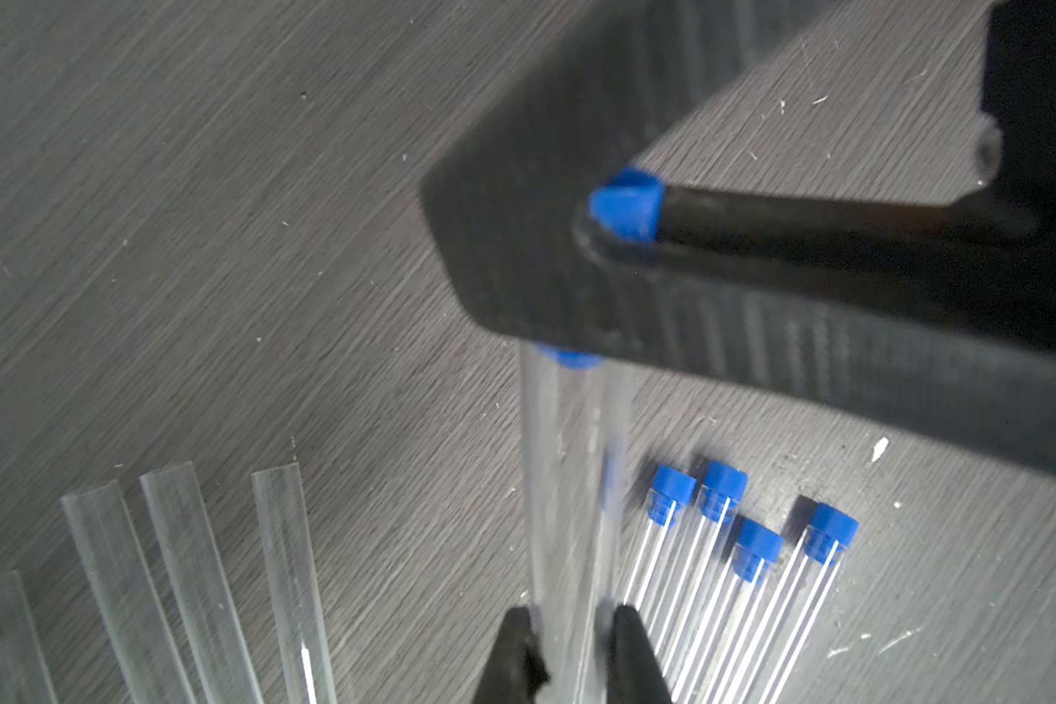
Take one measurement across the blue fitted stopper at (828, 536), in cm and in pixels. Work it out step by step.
True size ≈ 2.1 cm
Edge pixels: (816, 561), (840, 512)
Size in pixels = √((840 − 816)² + (561 − 512)²) = 55 px
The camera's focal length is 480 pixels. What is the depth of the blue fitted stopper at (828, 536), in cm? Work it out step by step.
Depth = focal length × true size ÷ size in pixels = 480 × 2.1 ÷ 55 = 18.3 cm
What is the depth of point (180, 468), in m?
0.18
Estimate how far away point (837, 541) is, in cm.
18.8
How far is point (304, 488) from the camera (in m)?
0.19
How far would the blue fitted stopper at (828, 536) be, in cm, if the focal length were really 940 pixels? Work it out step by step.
Depth = focal length × true size ÷ size in pixels = 940 × 2.1 ÷ 55 = 35.9 cm
